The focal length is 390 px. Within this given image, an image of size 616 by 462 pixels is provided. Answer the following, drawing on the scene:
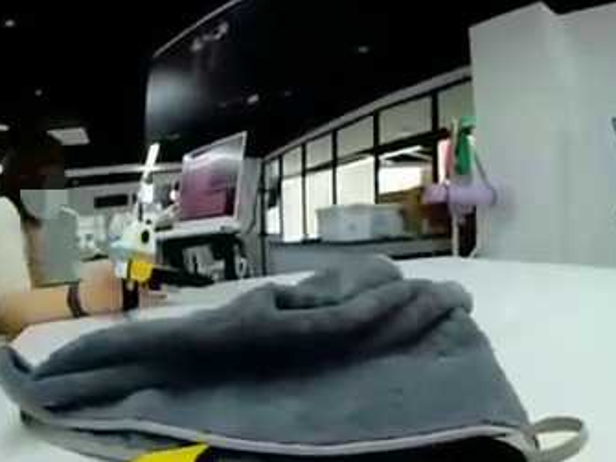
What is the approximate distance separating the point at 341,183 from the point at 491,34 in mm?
3325

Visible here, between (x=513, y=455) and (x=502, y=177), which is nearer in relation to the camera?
(x=513, y=455)

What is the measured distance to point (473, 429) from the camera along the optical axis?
0.130 metres

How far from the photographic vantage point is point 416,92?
4279 millimetres

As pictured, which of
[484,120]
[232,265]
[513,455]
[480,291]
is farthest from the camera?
[484,120]

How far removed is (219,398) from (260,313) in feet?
0.194

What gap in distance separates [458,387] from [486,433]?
63 millimetres

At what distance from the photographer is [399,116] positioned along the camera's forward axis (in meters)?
4.622

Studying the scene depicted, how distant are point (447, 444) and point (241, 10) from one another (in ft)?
3.520

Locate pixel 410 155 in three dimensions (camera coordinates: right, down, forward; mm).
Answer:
(1198, -922, 4493)

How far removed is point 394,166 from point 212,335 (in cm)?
472.6

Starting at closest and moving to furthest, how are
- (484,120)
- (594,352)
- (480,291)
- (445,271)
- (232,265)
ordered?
(594,352), (480,291), (445,271), (232,265), (484,120)

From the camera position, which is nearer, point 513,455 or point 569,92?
point 513,455

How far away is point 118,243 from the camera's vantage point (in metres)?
0.599

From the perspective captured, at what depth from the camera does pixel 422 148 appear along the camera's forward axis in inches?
170.21

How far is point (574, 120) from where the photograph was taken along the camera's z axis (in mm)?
2173

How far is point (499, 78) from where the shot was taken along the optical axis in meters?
2.589

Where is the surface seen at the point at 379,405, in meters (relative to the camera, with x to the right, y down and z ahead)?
(0.034, 0.090, 0.183)

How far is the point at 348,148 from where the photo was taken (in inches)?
216.41

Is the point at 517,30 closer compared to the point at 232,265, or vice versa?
the point at 232,265

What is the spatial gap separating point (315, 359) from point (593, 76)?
291.7 cm

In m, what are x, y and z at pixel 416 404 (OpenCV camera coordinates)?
(0.052, 0.088, 0.177)

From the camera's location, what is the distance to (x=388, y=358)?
253 millimetres
